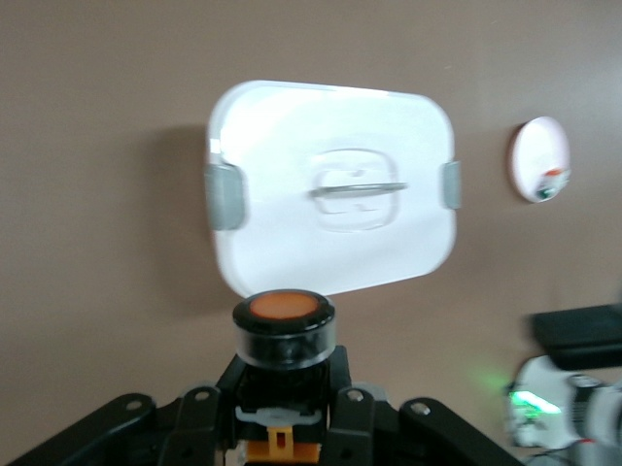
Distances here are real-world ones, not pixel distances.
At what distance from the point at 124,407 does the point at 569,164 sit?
1.068m

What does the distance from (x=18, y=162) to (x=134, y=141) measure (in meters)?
0.123

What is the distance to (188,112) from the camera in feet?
1.621

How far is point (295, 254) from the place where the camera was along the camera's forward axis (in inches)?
16.21

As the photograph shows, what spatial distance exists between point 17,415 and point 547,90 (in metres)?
1.105

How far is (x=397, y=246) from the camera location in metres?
0.479

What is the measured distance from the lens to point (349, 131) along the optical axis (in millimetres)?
432

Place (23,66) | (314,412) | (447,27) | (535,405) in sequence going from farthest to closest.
(535,405), (447,27), (23,66), (314,412)

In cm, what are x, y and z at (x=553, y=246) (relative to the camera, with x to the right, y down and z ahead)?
(57.8, 2.2, 90.2)

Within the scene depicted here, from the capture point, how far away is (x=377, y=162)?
1.487 feet

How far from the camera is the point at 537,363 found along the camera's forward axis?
0.851 m

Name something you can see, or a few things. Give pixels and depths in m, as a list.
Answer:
- orange switch (285, 325): 0.119 m

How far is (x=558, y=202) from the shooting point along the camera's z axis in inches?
35.37

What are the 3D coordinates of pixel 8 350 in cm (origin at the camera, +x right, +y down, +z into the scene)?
(-34.8, 13.0, 42.5)

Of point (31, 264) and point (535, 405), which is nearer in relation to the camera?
point (31, 264)

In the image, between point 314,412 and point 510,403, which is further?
point 510,403

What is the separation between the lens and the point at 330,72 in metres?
0.586

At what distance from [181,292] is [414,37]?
57.6cm
